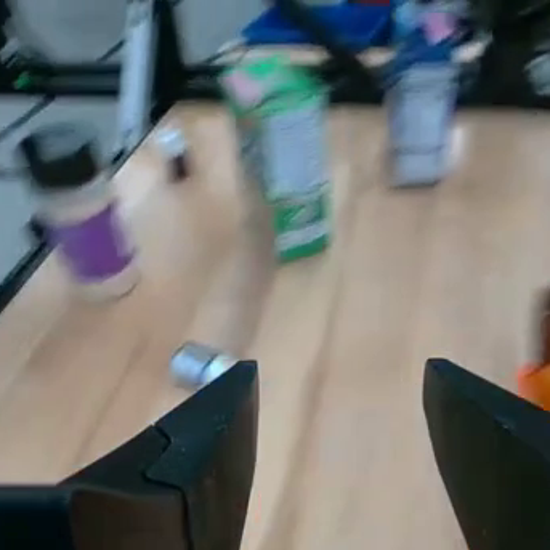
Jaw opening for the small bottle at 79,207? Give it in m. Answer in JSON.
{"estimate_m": 0.05}
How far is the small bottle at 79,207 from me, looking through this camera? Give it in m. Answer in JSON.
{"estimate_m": 0.31}
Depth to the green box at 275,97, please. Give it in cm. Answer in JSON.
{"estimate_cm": 31}
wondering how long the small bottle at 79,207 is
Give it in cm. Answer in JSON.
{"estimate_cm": 11}
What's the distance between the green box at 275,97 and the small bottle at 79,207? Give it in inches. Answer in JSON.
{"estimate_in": 5}
